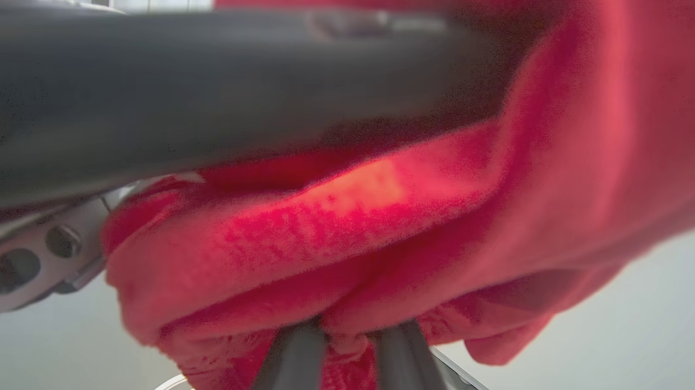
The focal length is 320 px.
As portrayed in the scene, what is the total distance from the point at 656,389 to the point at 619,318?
133mm

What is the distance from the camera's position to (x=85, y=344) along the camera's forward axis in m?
0.585

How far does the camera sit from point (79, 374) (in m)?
0.536

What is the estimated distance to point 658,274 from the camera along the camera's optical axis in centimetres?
52.6

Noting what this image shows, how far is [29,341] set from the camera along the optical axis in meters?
0.544

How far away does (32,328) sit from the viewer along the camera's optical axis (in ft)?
1.859

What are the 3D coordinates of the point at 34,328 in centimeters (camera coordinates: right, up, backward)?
(-58.1, -24.9, -56.8)

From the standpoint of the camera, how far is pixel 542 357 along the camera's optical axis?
64.8 centimetres

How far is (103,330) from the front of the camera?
62.4 centimetres

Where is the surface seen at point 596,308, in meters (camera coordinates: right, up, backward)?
(0.454, -0.208, -0.583)

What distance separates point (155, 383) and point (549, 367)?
2.479 feet

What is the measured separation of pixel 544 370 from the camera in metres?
0.647

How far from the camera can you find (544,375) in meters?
0.650

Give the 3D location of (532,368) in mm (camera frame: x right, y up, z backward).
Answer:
(382, -358, -662)
